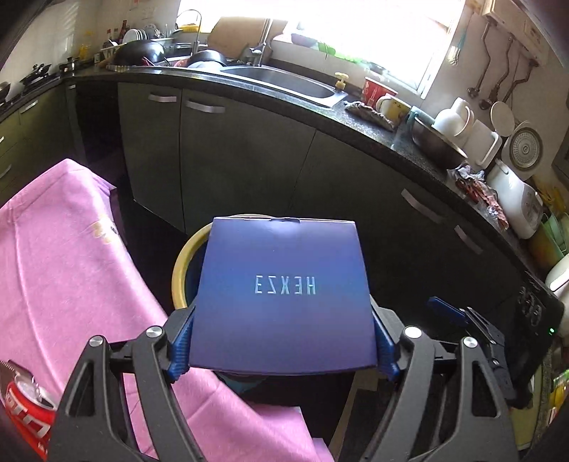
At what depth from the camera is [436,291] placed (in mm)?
590

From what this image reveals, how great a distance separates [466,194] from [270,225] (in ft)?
1.92

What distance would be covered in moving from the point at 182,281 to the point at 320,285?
0.694 ft

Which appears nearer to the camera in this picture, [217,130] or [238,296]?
[238,296]

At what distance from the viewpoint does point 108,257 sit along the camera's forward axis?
0.18 metres

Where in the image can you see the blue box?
(285, 295)

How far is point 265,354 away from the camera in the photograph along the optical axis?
0.245 ft

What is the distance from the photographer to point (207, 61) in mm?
597

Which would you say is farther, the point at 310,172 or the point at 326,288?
the point at 310,172

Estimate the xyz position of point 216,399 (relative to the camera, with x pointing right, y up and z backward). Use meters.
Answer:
(-0.055, -0.139, -0.138)

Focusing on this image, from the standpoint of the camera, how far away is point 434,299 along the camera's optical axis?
0.20 metres

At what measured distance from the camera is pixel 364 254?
2.022ft

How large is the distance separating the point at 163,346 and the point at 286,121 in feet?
1.60

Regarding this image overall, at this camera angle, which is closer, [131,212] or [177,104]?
[177,104]

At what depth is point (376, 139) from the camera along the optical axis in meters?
0.40

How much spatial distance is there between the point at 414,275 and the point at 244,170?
600mm

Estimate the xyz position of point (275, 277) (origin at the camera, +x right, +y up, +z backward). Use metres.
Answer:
(-0.003, -0.019, -0.094)

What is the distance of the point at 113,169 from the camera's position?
1.00m
